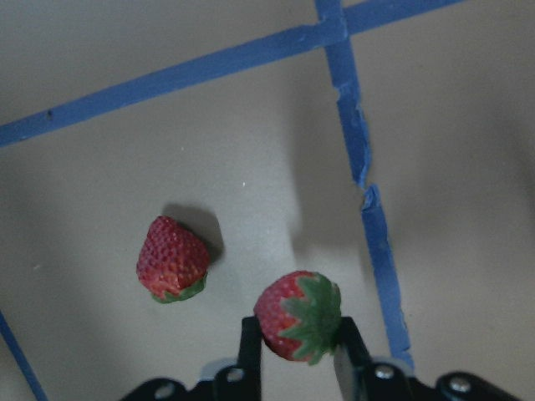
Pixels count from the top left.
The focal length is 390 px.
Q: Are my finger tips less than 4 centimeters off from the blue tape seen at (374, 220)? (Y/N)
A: N
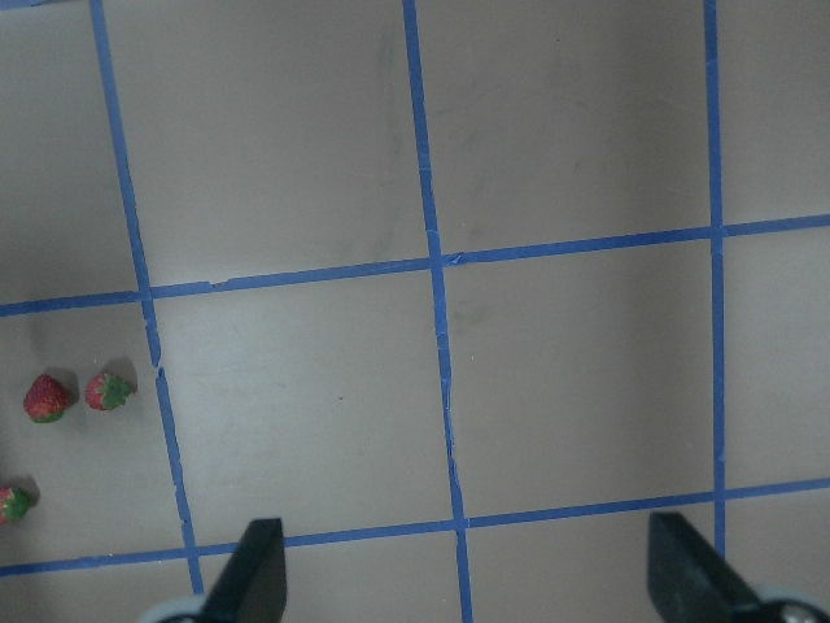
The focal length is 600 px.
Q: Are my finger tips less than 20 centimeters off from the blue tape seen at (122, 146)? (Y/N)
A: N
